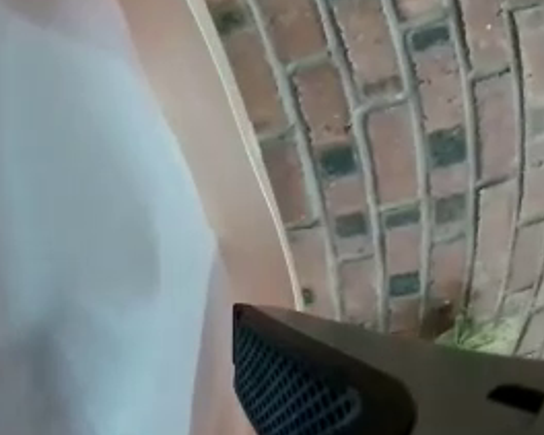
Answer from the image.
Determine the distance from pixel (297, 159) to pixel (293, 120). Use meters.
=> 0.049 meters
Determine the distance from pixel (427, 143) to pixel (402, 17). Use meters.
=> 0.141 meters
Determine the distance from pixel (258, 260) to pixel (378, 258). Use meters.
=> 0.261 meters
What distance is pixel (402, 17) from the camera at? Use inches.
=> 11.5 inches
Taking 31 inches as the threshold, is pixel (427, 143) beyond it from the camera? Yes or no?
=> no
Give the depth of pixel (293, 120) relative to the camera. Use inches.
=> 14.0 inches
